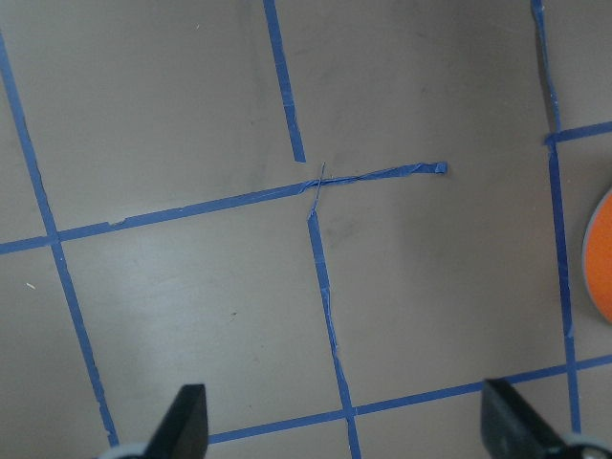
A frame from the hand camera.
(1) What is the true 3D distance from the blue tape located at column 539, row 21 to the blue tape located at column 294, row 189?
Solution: Approximately 27.2 cm.
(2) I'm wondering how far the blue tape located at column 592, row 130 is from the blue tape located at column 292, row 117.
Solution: Approximately 28.5 cm.
